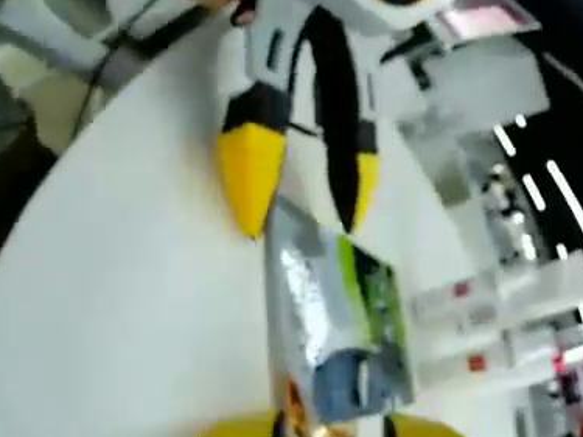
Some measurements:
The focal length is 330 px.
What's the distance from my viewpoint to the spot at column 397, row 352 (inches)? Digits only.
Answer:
8.9
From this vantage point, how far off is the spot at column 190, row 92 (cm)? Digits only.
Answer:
16.7
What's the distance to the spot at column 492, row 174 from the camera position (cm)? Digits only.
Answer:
462.7
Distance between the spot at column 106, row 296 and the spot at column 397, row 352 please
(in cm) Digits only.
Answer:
20.9
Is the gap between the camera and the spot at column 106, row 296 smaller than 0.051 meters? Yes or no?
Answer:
No
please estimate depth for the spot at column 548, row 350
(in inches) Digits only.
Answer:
7.6
